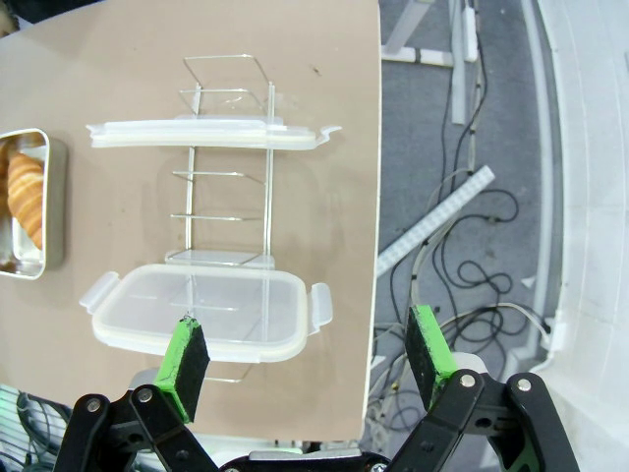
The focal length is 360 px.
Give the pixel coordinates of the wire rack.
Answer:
(231,210)

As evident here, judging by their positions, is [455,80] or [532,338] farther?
[532,338]

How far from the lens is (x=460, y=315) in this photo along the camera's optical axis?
1331mm

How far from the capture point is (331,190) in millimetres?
389

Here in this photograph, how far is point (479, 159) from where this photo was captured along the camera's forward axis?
4.162 ft

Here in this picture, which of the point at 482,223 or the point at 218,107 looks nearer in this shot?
the point at 218,107

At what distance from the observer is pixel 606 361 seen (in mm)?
896

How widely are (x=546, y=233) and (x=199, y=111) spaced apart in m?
1.429

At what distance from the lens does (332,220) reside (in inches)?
15.44

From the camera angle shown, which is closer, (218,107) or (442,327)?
(218,107)

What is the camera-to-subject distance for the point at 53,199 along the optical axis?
1.160 feet

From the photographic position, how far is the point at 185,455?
0.070 m

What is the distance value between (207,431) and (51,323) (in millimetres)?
268

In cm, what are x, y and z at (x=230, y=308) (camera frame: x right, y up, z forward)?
(-7.4, -5.8, 30.5)

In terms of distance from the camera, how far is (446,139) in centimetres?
126.2

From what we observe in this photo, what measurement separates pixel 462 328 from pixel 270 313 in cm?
124.8

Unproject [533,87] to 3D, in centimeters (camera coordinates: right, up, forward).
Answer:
(93.6, 66.6, 123.0)

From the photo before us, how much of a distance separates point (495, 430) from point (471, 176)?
1339 mm
